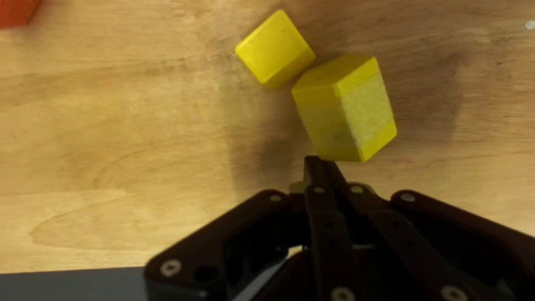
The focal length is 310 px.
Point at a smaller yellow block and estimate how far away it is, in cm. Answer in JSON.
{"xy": [273, 48], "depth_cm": 13.9}
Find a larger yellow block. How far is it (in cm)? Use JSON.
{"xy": [365, 110], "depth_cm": 12.6}
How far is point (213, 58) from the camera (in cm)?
16.0
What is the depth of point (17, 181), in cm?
20.0
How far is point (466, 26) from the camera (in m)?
0.149
